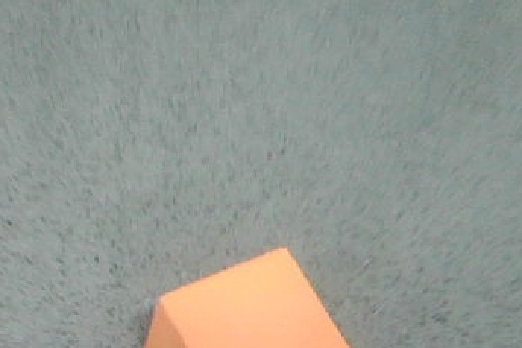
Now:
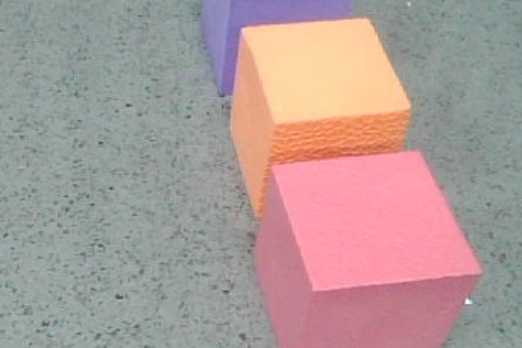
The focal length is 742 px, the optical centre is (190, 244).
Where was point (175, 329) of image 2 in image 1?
out of view
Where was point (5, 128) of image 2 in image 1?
out of view
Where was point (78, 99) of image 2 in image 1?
out of view
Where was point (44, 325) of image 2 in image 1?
out of view
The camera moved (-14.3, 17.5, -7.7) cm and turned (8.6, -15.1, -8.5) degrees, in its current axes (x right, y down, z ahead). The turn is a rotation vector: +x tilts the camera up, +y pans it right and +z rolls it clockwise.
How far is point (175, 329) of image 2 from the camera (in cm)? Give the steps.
In image 1: out of view, so can't triangulate
Depth ≈ 29.9 cm
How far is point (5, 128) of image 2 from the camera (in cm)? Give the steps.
In image 1: out of view, so can't triangulate
Depth ≈ 36.8 cm
